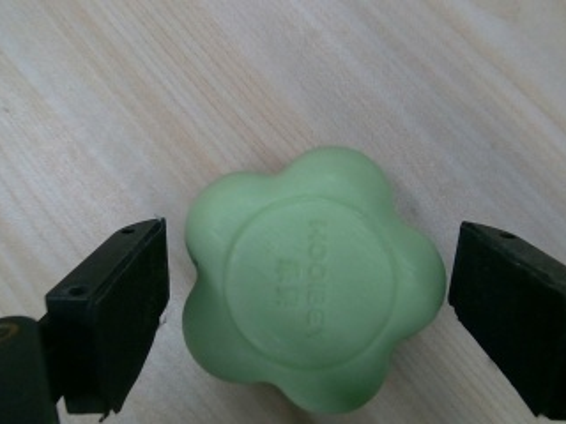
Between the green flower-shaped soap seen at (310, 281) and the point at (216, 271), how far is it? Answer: 2 cm
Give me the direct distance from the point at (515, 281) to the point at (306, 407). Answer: 5 cm
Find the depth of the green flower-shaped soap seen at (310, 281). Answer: 9 cm
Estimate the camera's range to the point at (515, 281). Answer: 7 cm
